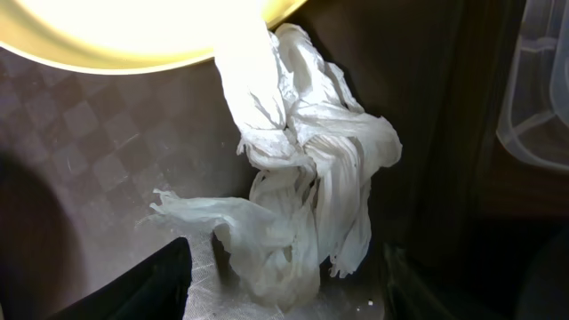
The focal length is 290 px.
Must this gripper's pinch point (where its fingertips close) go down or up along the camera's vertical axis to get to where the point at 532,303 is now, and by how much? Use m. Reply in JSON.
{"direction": "down", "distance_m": 0.018}

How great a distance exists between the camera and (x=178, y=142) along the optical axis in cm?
11.4

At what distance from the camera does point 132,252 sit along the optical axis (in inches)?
4.45

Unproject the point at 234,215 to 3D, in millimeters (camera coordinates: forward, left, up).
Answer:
(73, 12, -14)

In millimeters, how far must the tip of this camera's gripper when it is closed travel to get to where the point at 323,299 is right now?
28

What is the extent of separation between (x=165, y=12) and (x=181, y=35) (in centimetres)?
1.2

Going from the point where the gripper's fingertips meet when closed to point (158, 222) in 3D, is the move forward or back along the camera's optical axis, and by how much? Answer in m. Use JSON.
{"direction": "forward", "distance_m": 0.018}

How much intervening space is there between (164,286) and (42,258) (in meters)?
0.076

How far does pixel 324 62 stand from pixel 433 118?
0.156 feet

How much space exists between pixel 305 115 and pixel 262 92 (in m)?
0.017

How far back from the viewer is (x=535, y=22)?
103 millimetres

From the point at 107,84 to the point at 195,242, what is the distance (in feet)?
0.241

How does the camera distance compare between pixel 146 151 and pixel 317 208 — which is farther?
pixel 146 151

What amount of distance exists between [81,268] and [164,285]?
0.062 metres

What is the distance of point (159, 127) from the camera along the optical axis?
11.5cm

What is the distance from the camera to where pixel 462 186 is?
107mm

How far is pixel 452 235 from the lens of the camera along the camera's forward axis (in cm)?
10.7

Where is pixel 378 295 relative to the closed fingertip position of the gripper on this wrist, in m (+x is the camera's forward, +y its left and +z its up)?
(0.013, -0.036, -0.016)

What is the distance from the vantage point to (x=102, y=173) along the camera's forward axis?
0.377 feet

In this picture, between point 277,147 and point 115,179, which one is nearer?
point 277,147

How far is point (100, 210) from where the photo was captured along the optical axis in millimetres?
114

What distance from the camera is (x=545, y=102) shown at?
0.343ft

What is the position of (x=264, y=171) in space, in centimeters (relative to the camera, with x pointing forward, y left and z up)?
(9.3, 0.6, -0.4)

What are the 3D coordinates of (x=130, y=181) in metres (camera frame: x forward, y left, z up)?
(0.114, 0.060, -0.009)

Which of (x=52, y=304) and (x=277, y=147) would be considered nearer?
(x=277, y=147)
